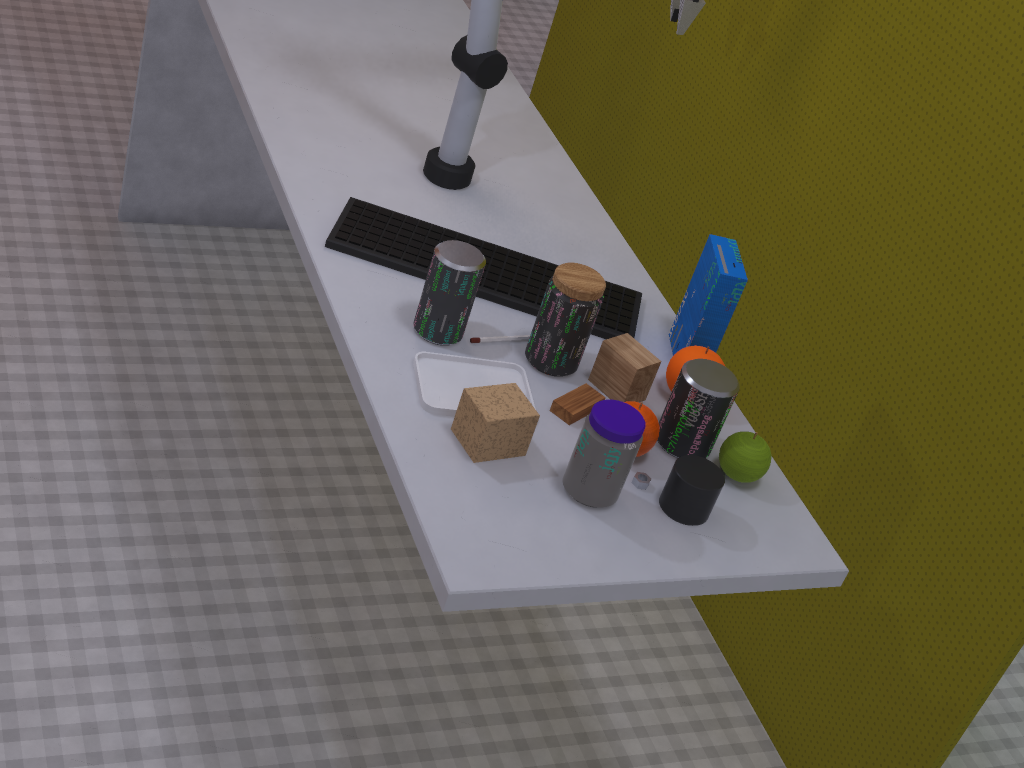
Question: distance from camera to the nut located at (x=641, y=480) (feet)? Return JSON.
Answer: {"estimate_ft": 5.9}

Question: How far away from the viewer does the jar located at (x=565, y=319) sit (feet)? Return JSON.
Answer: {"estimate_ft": 6.2}

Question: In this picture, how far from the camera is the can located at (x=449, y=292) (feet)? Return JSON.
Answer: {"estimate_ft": 6.1}

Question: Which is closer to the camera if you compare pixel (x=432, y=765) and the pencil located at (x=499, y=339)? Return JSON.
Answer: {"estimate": "pencil located at (x=499, y=339)"}

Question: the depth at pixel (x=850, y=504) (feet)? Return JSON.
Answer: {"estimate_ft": 7.6}

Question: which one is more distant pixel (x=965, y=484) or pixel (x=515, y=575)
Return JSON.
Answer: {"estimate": "pixel (x=965, y=484)"}

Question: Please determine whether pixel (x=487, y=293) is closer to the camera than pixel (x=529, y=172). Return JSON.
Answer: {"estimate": true}

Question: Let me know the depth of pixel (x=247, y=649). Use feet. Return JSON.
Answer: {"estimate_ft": 7.7}

